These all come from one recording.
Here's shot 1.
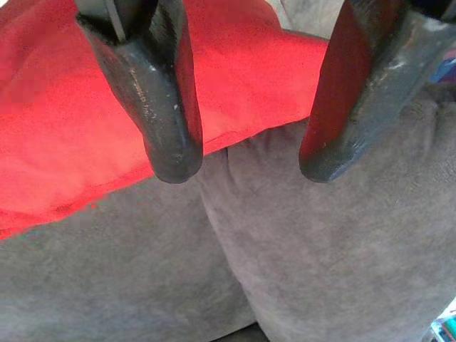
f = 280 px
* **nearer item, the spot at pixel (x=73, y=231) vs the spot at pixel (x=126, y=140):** the spot at pixel (x=126, y=140)
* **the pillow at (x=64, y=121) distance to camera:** 6.7 inches
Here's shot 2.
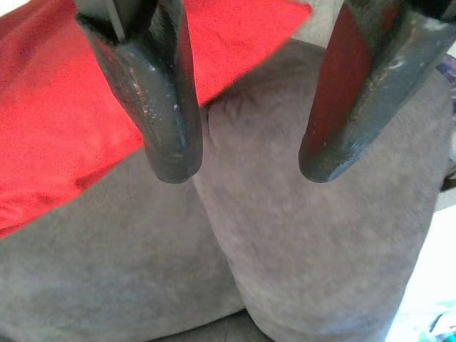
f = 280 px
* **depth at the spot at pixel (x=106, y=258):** 18.0 inches
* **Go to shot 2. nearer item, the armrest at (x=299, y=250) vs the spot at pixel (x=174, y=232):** the armrest at (x=299, y=250)
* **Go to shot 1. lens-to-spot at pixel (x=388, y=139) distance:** 7.3 inches
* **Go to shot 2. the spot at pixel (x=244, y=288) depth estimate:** 19.0 inches
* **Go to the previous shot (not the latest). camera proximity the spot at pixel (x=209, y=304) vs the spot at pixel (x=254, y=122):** the spot at pixel (x=254, y=122)
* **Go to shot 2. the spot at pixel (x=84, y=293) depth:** 19.9 inches
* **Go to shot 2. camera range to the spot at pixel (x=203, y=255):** 19.8 inches
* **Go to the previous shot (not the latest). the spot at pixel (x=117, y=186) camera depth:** 8.1 inches
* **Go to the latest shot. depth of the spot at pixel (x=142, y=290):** 20.7 inches
